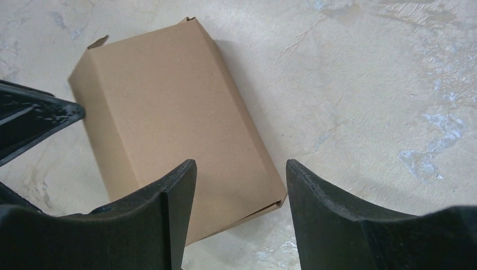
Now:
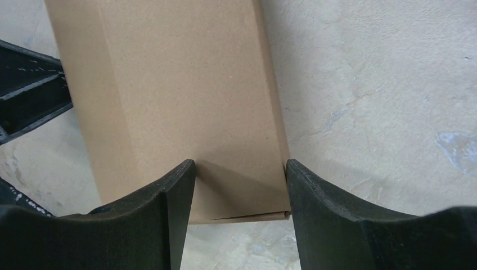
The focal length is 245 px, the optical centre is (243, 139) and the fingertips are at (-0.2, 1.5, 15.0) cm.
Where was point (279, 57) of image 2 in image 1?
[275, 95]
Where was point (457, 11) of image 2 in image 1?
[402, 62]
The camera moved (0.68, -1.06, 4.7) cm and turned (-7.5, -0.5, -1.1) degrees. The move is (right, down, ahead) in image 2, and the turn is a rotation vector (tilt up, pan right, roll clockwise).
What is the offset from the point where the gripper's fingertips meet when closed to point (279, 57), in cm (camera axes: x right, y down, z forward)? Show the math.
In image 1: (275, 95)
Lens distortion: small
Corrected for the turn = (275, 95) rotated by (7.5, 0.5, 1.1) degrees = (279, 62)
Disparity in y = 62 − 57 = 5 px, too small to triangulate
Depth by eye ≈ 18.8 cm
Right of the camera = (x − centre x) × depth / focal length = (279 − 243) × 18.8 / 245 = 2.8 cm
Down from the camera = (y − centre y) × depth / focal length = (57 − 139) × 18.8 / 245 = -6.3 cm
From the fingertips = (right, down, depth) − fingertips = (2.8, -6.3, 18.8) − (-0.2, 1.5, 15.0) = (3.0, -7.8, 3.8) cm
Is that point where the fingertips would close? no
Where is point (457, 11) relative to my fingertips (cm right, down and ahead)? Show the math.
In image 1: (402, 62)
Lens distortion: small
Corrected for the turn = (402, 62) rotated by (7.5, 0.5, 1.1) degrees = (415, 28)
Disparity in x = 415 − 457 = -42 px
Pixels from centre = 415 − 243 = 172 px
Depth = (focal length × move right − pixels from centre × move ahead) / disparity = (245 × 0.68 − 172 × 4.7) / (-42) = (166.6 − 808.4) / (-42) = -641.8 / (-42) = 15.3 cm
Right of the camera ≈ 13.6 cm
Down from the camera ≈ -8.1 cm
From the fingertips = (right, down, depth) − fingertips = (13.6, -8.1, 15.3) − (-0.2, 1.5, 15.0) = (13.8, -9.6, 0.3) cm
Is that point where the fingertips would close? no
